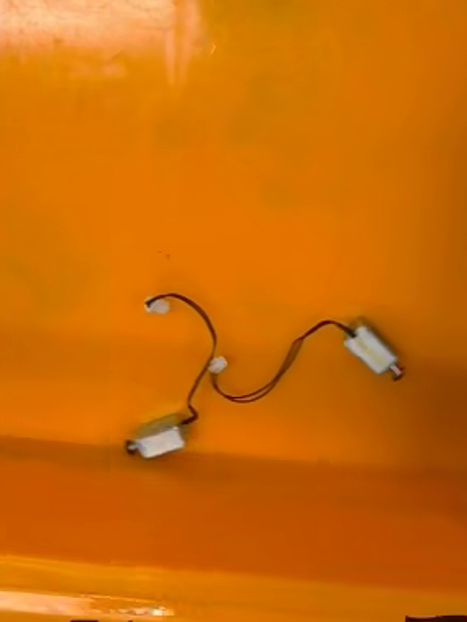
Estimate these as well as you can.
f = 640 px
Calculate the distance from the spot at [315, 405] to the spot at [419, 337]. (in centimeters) 5.2 cm
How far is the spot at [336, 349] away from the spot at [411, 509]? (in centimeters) 7.4 cm
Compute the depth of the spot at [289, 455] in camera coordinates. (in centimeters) 27.6 cm
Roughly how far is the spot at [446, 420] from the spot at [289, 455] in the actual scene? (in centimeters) 6.9 cm
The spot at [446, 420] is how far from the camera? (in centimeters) 26.2 cm
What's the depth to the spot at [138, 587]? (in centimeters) 22.5 cm
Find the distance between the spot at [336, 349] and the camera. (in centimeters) 25.5 cm
